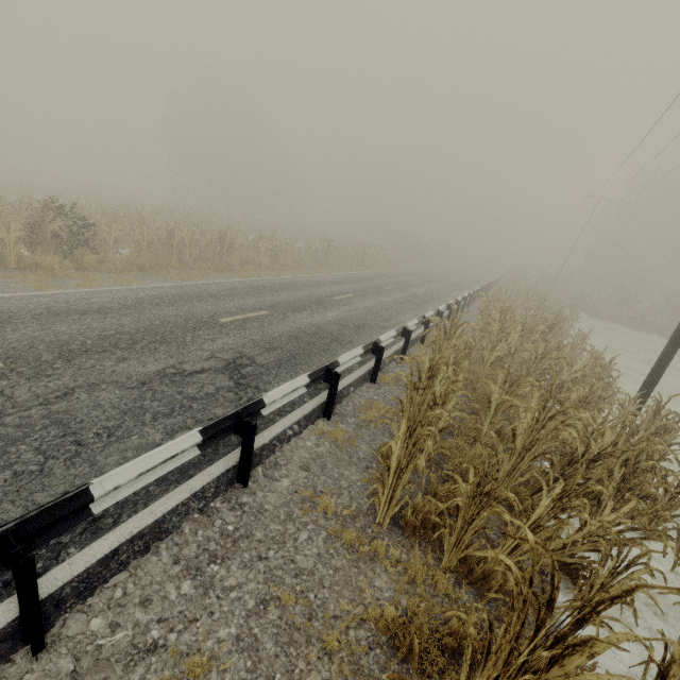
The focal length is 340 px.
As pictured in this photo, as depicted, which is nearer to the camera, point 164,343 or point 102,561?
point 102,561

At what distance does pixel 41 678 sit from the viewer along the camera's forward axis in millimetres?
2225

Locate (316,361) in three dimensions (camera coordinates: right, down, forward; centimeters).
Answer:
(-53, 48, 748)

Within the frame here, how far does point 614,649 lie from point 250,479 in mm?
4452

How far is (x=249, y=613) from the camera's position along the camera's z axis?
2848mm

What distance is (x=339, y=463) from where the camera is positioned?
4832 millimetres

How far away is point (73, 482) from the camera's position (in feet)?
11.2

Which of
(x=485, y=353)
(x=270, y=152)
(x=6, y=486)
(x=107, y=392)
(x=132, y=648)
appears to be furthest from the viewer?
(x=270, y=152)

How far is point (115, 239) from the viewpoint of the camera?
1316 centimetres

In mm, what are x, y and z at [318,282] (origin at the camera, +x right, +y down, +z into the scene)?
(-1050, -2792, 16391)

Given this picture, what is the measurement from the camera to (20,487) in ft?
10.6

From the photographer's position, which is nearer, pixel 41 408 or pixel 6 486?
pixel 6 486

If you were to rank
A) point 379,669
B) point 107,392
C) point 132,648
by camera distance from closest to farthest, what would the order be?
point 132,648
point 379,669
point 107,392

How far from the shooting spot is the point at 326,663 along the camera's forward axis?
104 inches

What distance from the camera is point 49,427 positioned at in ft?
13.1

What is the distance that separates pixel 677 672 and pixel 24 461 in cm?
611

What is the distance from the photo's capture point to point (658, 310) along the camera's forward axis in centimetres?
3334

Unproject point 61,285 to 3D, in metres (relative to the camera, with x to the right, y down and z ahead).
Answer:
(-7.61, -1.49, 9.28)
